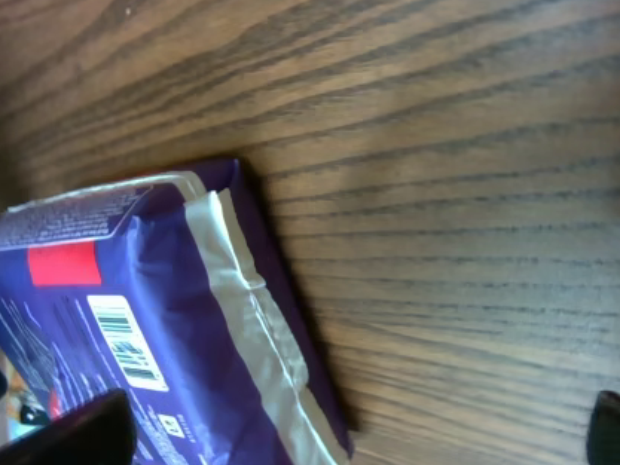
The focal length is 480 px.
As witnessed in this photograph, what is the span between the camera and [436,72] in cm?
12.0

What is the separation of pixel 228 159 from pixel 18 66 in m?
0.114

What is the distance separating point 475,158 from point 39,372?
0.185m

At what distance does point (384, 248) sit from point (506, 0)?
7.8cm

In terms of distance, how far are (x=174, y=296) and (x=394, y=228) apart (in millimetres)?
68

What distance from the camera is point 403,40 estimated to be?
0.397 ft

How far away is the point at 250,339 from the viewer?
0.529 feet

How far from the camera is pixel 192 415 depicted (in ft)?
0.509

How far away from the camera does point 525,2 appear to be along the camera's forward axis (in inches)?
4.03

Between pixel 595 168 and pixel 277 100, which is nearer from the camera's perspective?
pixel 595 168

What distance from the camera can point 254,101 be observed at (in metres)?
0.155

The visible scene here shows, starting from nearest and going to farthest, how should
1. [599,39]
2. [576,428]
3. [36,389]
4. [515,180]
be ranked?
[599,39]
[515,180]
[576,428]
[36,389]

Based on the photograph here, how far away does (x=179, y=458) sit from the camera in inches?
6.82

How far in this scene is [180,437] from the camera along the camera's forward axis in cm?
16.5

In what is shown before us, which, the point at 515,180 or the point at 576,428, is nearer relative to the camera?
the point at 515,180

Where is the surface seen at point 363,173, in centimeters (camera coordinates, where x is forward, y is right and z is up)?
(14.5, 1.7, 1.8)

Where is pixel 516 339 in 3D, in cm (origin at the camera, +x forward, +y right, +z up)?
(14.2, 6.4, -3.3)

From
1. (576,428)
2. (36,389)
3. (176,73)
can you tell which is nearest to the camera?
(576,428)

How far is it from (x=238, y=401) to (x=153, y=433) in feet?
0.123

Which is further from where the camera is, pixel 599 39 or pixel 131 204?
pixel 131 204

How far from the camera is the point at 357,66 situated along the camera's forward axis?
0.429 feet

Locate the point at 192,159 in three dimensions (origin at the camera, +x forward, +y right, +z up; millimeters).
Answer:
(183, -42, 27)

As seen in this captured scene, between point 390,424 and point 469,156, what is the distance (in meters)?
0.119
